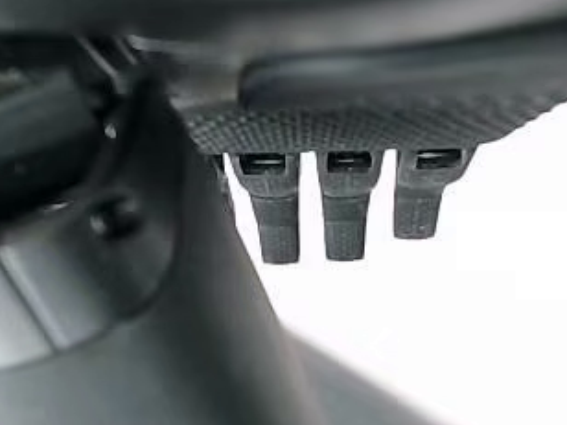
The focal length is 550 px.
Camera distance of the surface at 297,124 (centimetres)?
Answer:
About 9.0 centimetres
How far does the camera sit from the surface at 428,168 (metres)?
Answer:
About 0.142 metres
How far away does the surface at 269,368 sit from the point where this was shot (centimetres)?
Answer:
About 7.2 centimetres
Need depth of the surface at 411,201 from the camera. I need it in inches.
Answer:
About 6.3 inches
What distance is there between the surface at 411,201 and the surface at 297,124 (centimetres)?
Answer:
About 8.0 centimetres
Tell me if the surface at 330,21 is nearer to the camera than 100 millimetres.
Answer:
Yes
